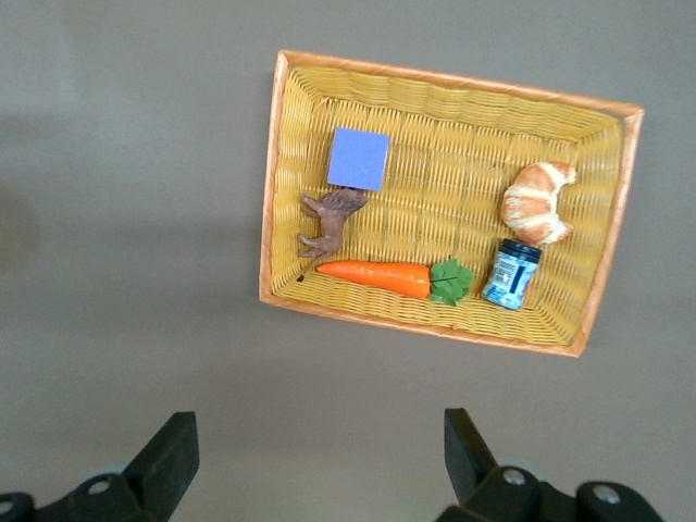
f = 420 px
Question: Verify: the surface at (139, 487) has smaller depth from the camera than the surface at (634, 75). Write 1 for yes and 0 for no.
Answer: 1

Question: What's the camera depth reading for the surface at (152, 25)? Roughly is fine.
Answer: 51 cm

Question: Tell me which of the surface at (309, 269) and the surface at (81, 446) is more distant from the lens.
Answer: The surface at (81, 446)

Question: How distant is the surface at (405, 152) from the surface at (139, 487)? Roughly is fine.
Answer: 47 cm

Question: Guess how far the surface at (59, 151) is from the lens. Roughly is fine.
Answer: 54 cm

